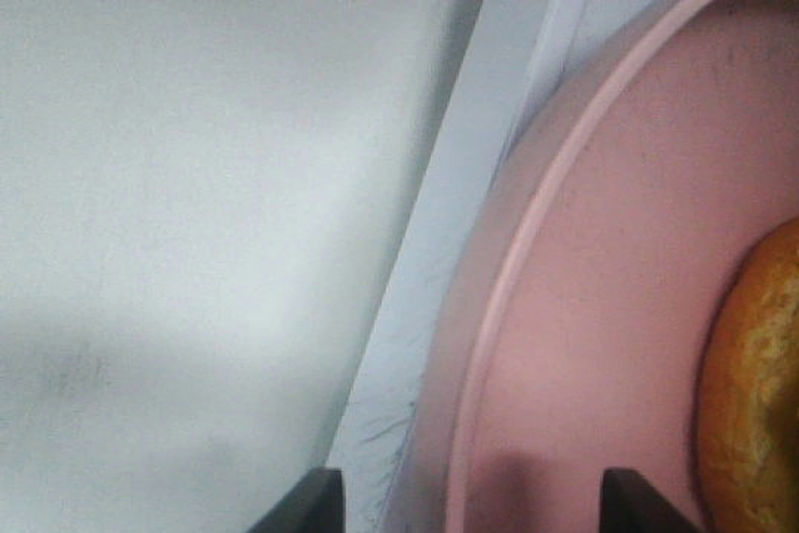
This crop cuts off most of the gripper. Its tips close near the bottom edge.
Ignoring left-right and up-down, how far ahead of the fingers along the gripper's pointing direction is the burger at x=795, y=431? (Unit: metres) Roughly 0.05 m.
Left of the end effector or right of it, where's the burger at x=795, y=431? Right, no doubt.
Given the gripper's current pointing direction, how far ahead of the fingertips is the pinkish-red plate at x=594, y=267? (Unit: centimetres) 5 cm or so.
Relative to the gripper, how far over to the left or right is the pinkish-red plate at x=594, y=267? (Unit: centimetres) Around 3 cm to the right.
